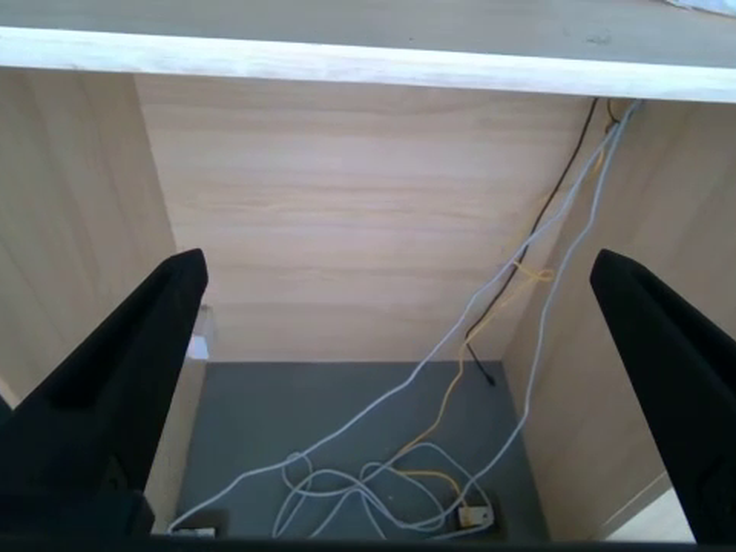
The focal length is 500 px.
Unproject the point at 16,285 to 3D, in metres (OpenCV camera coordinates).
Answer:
(-0.318, 0.009, 0.467)

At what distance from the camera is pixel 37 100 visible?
0.494m

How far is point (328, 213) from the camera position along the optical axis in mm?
915

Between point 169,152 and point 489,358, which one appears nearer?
point 169,152

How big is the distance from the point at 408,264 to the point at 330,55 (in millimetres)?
790

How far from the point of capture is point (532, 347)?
1084 mm

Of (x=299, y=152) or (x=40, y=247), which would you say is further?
(x=299, y=152)

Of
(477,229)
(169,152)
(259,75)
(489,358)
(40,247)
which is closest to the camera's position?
(259,75)

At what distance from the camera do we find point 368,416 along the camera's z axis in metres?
1.135

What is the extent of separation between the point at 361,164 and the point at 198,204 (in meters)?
0.283

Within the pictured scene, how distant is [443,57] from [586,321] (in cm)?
75.9

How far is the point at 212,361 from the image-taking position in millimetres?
1181

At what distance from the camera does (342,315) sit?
110.5cm

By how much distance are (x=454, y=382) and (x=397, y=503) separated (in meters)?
0.305

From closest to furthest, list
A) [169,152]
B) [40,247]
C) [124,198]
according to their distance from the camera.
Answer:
[40,247]
[124,198]
[169,152]

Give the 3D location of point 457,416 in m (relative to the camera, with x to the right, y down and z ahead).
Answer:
(0.203, 0.317, 1.149)

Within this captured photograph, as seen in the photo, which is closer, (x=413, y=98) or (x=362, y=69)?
(x=362, y=69)

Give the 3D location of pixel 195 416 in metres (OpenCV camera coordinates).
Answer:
(-0.366, 0.302, 1.095)

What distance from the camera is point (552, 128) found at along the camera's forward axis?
32.59 inches

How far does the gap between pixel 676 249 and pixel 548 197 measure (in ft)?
0.883

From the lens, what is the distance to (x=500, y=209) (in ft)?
3.069

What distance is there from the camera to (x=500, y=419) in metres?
1.152

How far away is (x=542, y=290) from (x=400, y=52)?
887 mm
